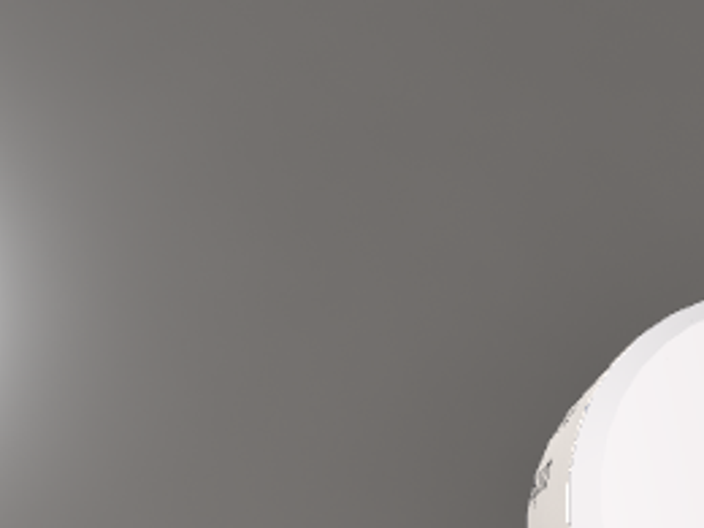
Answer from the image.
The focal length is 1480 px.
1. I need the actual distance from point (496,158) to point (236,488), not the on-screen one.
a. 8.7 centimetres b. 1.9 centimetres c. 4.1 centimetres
a
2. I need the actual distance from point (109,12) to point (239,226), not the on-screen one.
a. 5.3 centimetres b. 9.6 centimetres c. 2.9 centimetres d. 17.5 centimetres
a
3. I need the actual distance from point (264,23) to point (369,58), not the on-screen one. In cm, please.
2.3 centimetres
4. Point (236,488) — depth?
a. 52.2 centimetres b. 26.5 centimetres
b
